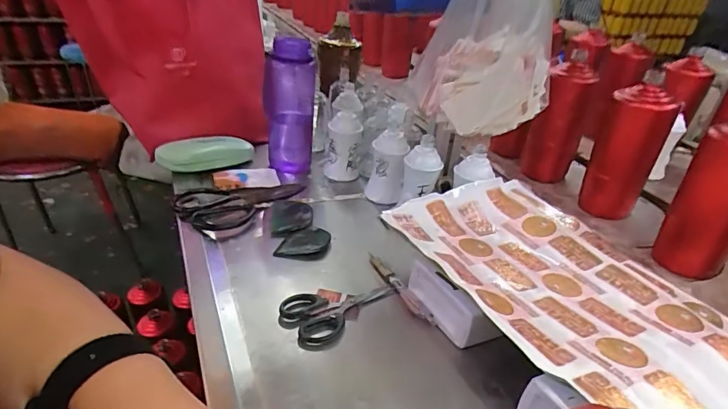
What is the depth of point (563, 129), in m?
0.71
